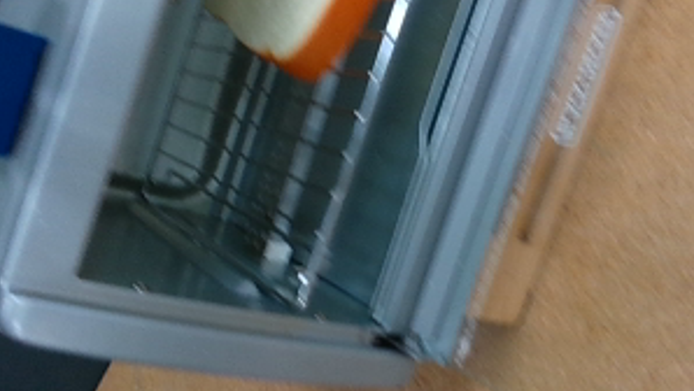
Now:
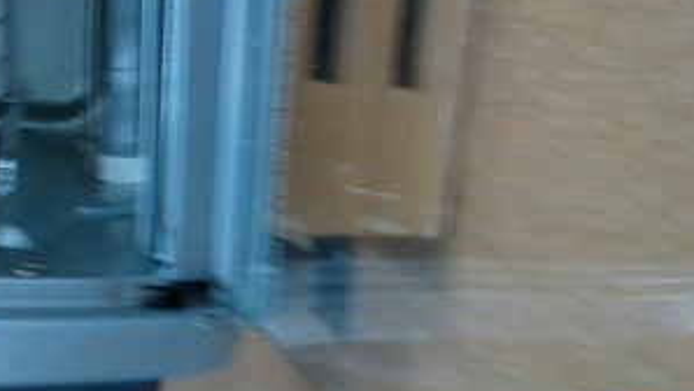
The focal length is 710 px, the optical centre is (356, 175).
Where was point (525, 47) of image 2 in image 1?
[589, 230]
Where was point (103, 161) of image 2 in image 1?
[264, 241]
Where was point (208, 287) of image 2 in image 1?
[405, 339]
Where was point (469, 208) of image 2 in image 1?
[535, 310]
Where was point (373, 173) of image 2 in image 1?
[492, 283]
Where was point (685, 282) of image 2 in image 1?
[682, 363]
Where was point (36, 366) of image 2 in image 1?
[325, 374]
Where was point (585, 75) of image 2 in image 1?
[630, 254]
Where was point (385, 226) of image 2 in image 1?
[490, 315]
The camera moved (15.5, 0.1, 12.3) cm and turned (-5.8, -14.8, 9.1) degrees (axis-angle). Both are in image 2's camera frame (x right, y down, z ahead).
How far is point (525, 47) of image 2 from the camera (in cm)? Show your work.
Same point in image 1: (589, 230)
Lens distortion: small
Corrected for the turn = (589, 230) rotated by (5.8, 14.8, -9.1) degrees = (817, 102)
Parallax in x = 817 - 525 = 292 px
Pixels from centre = 817 - 356 = 461 px
Depth = (focal length * move right - pixels from centre * move ahead) / parallax = (710 * 15.5 - 461 * 12.3) / 292 = (11005 - 5670.3) / 292 = 5334.7 / 292 = 18.3 cm
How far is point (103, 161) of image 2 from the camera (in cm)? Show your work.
Same point in image 1: (264, 241)
Lens distortion: small
Corrected for the turn = (264, 241) rotated by (5.8, 14.8, -9.1) degrees = (454, 168)
Parallax in x = 454 - 103 = 351 px
Pixels from centre = 454 - 356 = 98 px
Depth = (focal length * move right - pixels from centre * move ahead) / parallax = (710 * 15.5 - 98 * 12.3) / 351 = (11005 - 1205.4) / 351 = 9799.6 / 351 = 27.9 cm
